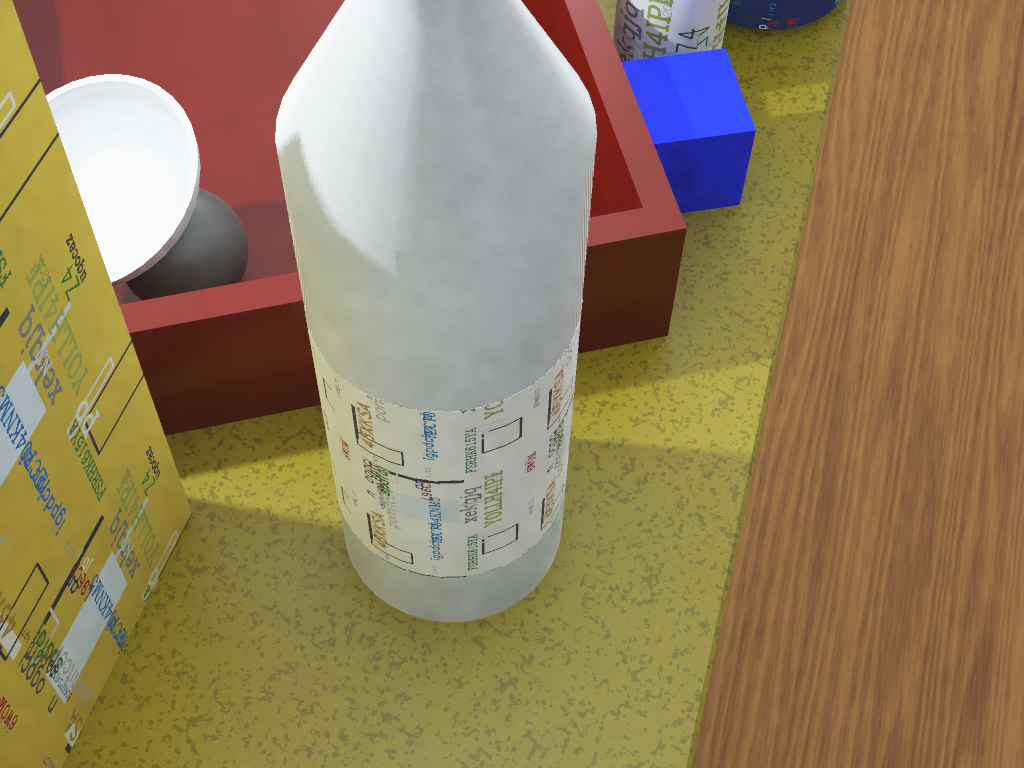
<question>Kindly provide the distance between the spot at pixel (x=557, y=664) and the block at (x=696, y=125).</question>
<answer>roughly 0.244 m</answer>
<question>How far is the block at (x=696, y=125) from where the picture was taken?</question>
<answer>roughly 0.657 m</answer>
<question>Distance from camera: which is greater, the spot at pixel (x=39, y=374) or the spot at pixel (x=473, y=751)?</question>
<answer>the spot at pixel (x=473, y=751)</answer>
